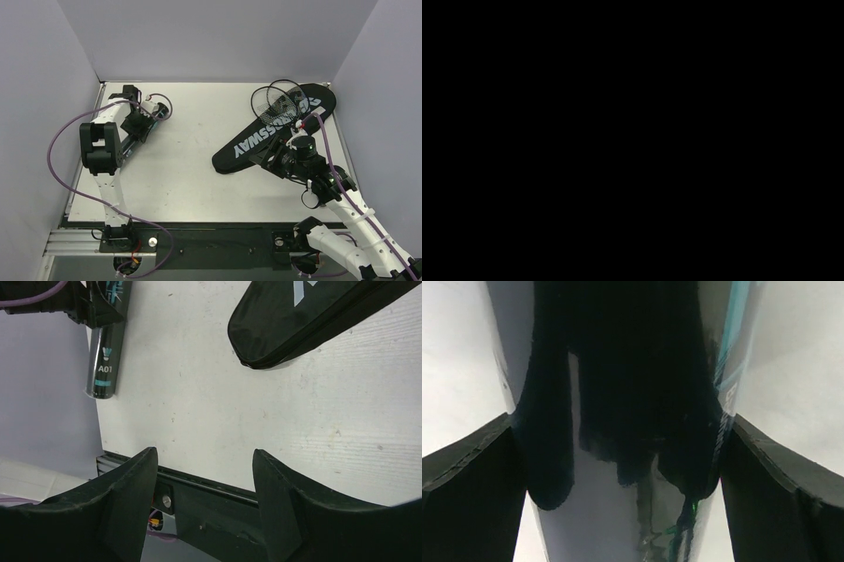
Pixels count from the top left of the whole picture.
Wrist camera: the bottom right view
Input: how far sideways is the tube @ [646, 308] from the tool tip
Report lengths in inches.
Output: 0.3 inches right.
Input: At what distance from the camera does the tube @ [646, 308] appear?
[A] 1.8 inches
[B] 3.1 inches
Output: [B]
